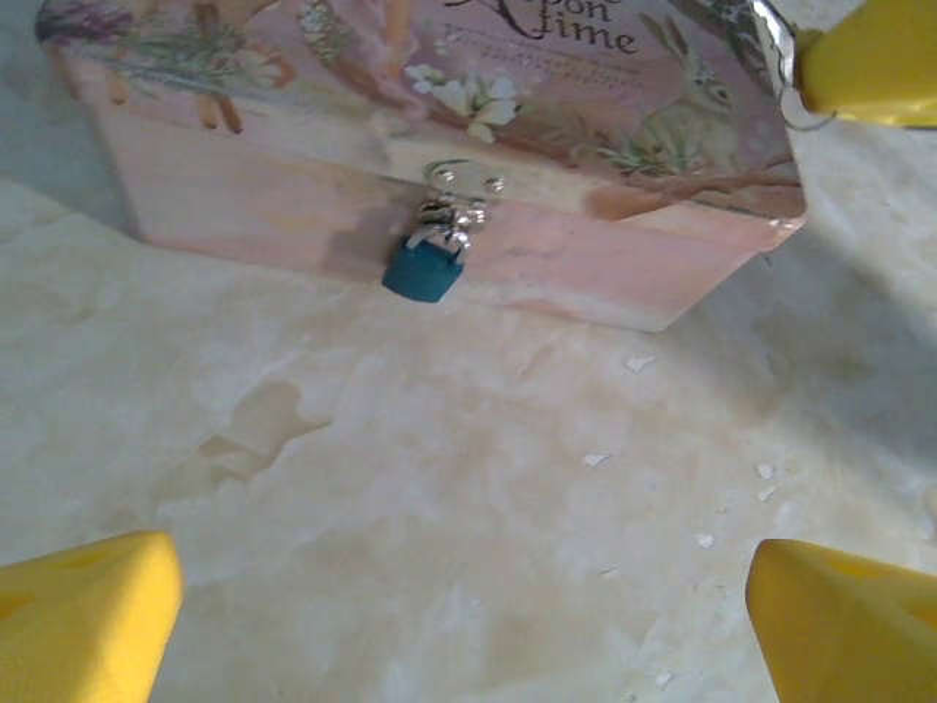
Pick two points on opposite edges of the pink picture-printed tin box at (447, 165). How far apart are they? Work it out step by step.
True span ≈ 23.2 cm
Edge pixels: (116, 165), (794, 165)
Span in the image = 794 - 116 = 678 px
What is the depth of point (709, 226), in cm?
19.4
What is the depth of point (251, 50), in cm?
16.5
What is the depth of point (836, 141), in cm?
37.5
